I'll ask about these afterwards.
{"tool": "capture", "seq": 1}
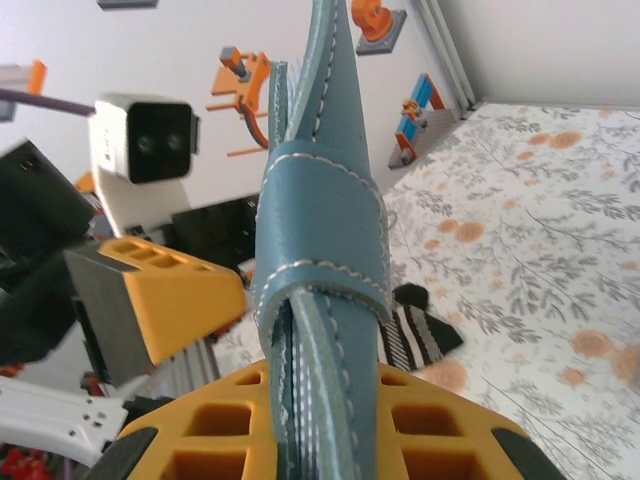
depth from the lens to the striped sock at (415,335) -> 18.6 in.
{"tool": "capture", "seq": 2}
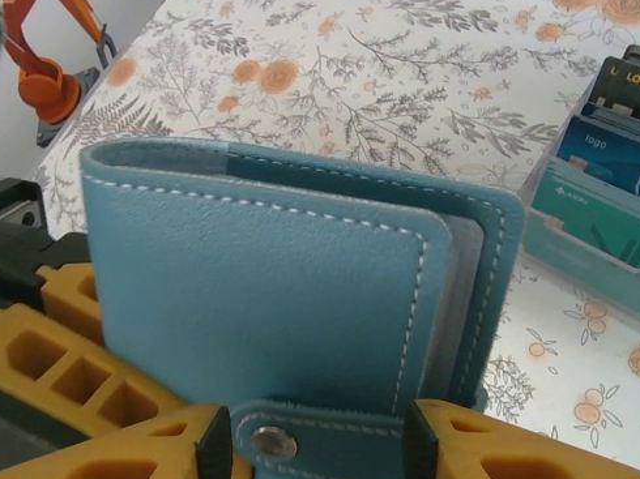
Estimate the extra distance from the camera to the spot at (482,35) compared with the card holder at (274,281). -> 13.1 in.
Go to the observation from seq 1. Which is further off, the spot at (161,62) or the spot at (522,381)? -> The spot at (161,62).
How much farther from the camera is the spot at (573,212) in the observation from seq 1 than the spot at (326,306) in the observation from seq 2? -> 15.5 in.
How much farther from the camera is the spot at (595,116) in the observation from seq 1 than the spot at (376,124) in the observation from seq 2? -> 5.9 in.
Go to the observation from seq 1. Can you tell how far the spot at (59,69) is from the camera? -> 22.3 in.
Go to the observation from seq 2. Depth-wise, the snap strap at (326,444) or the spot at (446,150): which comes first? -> The snap strap at (326,444).
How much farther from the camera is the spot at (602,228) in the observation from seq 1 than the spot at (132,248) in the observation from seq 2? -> 13.7 in.
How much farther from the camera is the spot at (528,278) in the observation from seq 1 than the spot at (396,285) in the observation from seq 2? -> 14.6 in.
